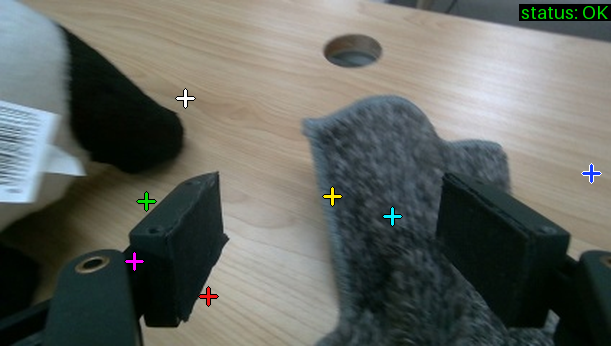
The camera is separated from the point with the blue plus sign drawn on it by 0.182 m.
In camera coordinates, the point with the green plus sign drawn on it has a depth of 0.193 m.
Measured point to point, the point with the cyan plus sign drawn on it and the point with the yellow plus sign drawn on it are 0.029 m apart.
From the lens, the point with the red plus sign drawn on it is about 0.157 m away.
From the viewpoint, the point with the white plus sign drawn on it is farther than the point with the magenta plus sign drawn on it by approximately 0.180 m.
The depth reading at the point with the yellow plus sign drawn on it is 0.148 m.
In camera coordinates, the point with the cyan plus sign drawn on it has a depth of 0.142 m.
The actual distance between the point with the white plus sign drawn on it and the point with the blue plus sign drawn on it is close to 0.276 m.
